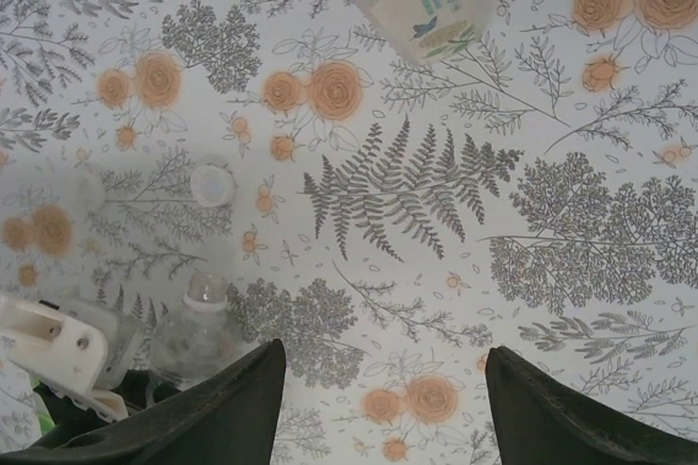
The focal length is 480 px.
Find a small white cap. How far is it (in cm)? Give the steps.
Position in the image: (212, 183)
Opposite edges: (212, 165), (212, 206)
Apparent span = 206 - 165 = 41 px
Actual span ~ 3.2 cm
Depth = focal length * actual span / apparent span = 480 * 3.2 / 41 = 37.5 cm
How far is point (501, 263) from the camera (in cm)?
33.7
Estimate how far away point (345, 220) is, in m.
0.359
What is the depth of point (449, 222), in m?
0.340
